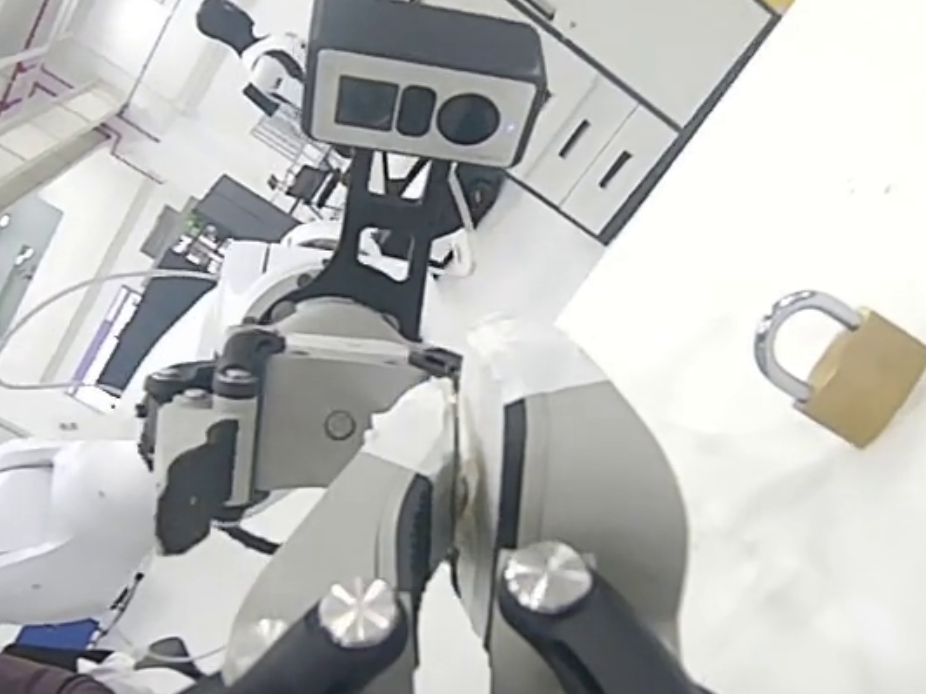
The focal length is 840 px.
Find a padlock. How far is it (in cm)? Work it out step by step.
Position in the image: (865, 376)
Endpoints: (803, 412), (865, 310)
Size in the image = sqrt((865 - 803)**2 + (412 - 310)**2) = 119 px
Actual size ~ 4.2 cm
Distance = focal length * actual size / size in the image = 840 * 4.2 / 119 = 29.6 cm
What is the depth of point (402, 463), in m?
0.104
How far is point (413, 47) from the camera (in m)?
0.224
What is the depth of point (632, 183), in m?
1.961
